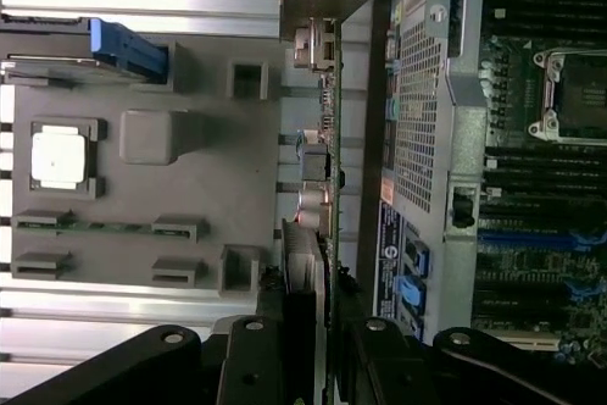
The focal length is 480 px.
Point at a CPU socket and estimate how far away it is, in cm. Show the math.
Location: (595, 90)
Endpoints: (590, 144), (595, 51)
Size in pixels = sqrt((595 - 590)^2 + (144 - 51)^2) = 93 px
True size ≈ 7.3 cm
Distance from the camera = focal length * true size / size in pixels = 480 * 7.3 / 93 = 37.7 cm
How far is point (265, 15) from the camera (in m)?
0.39
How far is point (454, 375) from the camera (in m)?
0.10
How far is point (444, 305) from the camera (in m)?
0.23
